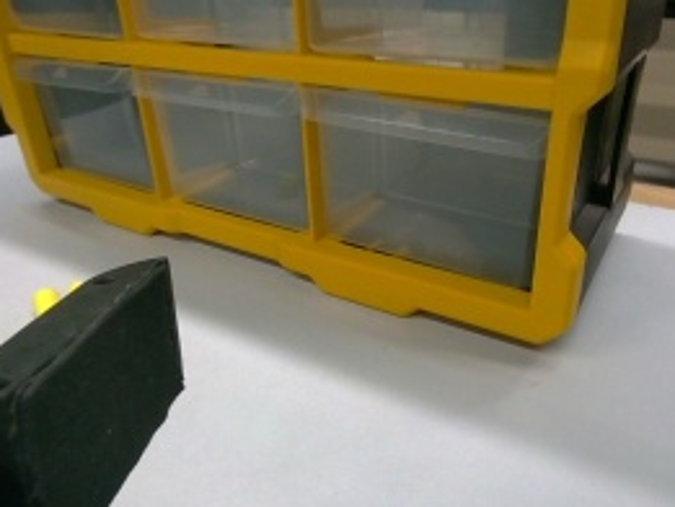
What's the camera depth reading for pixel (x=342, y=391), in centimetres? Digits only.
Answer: 23.2
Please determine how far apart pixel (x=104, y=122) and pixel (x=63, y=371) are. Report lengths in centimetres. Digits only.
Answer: 34.1
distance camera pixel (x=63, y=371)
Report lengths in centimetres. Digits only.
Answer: 6.9
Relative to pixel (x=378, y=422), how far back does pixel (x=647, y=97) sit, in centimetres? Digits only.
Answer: 104.9
